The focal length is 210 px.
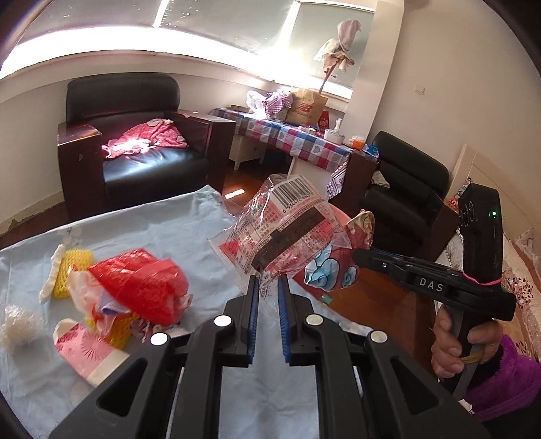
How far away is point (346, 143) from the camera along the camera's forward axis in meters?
1.681

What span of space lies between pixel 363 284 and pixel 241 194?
1020 millimetres

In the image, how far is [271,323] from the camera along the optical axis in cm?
23.6

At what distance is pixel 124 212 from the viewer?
299mm

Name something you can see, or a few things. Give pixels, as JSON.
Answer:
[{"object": "clear barcoded wrapper", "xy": [284, 233]}]

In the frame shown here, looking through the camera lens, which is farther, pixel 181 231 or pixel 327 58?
pixel 327 58

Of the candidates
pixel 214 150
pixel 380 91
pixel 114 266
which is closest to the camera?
pixel 114 266

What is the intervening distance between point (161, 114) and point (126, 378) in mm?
1436

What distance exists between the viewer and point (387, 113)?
4.935 ft

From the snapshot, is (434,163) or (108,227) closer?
(108,227)

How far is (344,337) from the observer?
67 millimetres

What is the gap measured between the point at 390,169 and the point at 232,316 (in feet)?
5.947

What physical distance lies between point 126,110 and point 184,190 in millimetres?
669

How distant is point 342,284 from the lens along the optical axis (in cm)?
21.5

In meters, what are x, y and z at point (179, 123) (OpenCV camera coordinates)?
(-0.527, -0.629, 1.038)

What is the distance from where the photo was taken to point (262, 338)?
0.713 feet

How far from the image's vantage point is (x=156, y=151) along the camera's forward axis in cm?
89.6

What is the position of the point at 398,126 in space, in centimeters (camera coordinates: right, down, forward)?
(121.7, -97.4, 150.2)
